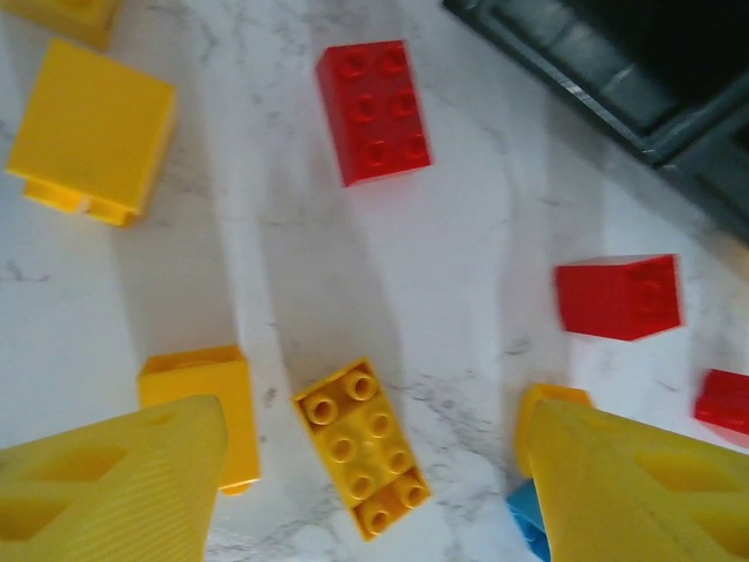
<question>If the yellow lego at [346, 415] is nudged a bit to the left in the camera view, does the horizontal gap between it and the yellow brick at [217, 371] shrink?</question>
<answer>yes</answer>
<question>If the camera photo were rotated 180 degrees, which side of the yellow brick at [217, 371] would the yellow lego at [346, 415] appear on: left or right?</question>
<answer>left</answer>
